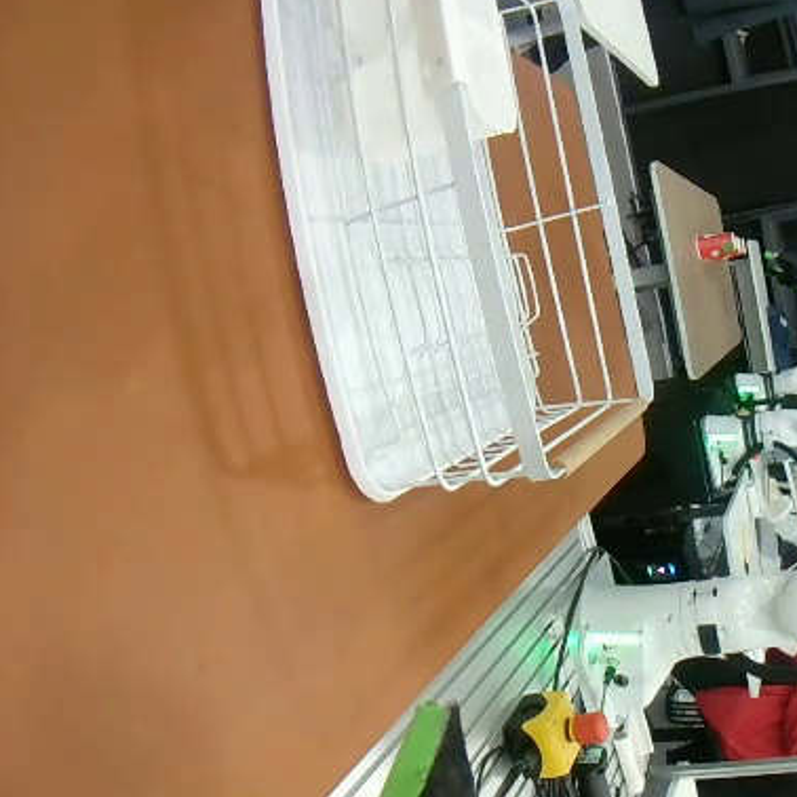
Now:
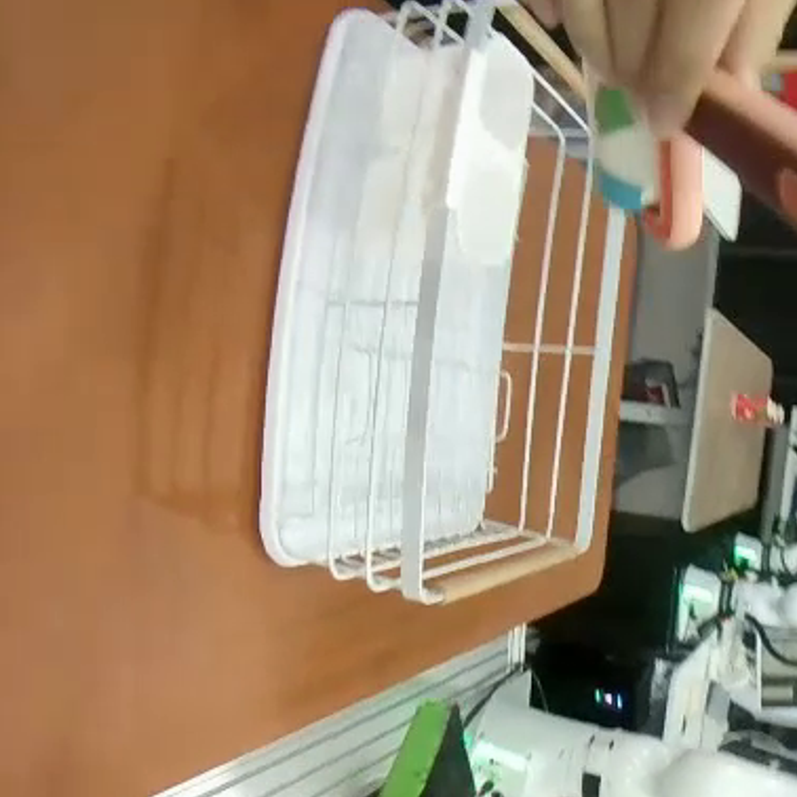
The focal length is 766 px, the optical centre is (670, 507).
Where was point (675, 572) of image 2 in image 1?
[695, 425]
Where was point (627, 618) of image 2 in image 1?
[657, 487]
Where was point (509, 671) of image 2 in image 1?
[588, 558]
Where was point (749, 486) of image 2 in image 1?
[732, 324]
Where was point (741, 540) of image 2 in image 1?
[740, 379]
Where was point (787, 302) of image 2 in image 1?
[706, 142]
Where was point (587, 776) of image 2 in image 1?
[702, 629]
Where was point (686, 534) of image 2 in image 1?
[693, 384]
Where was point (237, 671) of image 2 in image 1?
[372, 626]
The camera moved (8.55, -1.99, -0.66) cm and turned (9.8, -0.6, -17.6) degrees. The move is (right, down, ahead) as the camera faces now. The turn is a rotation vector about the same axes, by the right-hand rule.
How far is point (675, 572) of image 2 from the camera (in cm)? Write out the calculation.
Match in image 1: (695, 425)
Lens distortion: small
Without the rotation = (695, 425) rotated by (-9.8, 0.6, 17.6) degrees = (706, 567)
Shift in x = 706 − 675 = 31 px
Pixels from centre = 706 − 670 = 36 px
Depth = (focal length × move right − pixels from centre × move ahead) / shift = (766 × 8.55 − 36 × (-0.66)) / 31 = (6549.3 − (-23.76)) / 31 = 6573.06 / 31 = 212.0 cm
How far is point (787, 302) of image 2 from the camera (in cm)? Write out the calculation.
Match in image 1: (706, 142)
Lens distortion: too large to triangulate
Depth ≈ 480.4 cm
